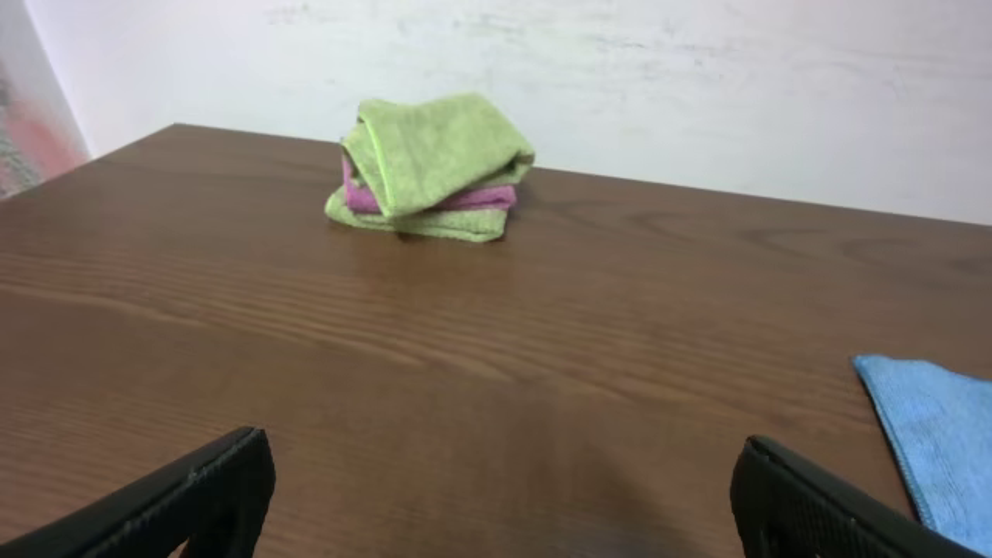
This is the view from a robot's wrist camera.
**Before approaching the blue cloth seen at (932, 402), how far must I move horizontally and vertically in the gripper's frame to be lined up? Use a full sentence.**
The sideways and vertical offset from the gripper's axis to the blue cloth seen at (932, 402) is 28.6 cm right and 14.5 cm down.

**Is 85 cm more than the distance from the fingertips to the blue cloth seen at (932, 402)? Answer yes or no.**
yes

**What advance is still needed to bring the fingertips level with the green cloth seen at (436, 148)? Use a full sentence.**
Ignoring sideways offset, the green cloth seen at (436, 148) is ahead of the fingertips along the gripper's pointing direction by 38.8 cm.

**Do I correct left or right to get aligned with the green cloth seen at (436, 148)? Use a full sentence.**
In this image, the green cloth seen at (436, 148) sits on the gripper's left.

